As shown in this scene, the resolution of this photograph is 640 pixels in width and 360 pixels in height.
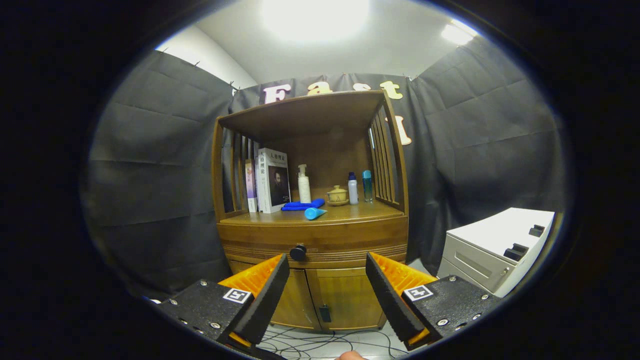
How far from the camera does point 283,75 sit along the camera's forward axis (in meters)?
1.861

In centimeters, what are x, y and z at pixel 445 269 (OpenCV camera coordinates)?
(43.3, 34.1, 38.5)

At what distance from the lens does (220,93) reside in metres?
1.053

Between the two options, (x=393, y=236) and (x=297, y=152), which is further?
(x=297, y=152)

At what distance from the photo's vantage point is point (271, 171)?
58.5cm

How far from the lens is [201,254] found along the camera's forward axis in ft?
2.366

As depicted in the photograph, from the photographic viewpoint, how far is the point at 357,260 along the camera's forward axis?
36.2 cm

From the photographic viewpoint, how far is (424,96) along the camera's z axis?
1.037m

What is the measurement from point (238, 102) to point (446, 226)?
218.0cm

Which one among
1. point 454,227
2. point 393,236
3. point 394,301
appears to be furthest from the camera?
point 454,227

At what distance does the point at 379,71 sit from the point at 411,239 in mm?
2060

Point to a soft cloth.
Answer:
(302, 206)

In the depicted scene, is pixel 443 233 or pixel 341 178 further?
pixel 443 233

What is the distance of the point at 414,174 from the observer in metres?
1.150

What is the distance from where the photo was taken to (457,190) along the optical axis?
0.861 metres

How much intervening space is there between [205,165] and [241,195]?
25.21 inches

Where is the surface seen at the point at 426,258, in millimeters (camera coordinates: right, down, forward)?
(880, 711, 1084)

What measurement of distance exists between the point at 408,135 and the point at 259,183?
3.914ft

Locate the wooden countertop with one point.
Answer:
(350,212)
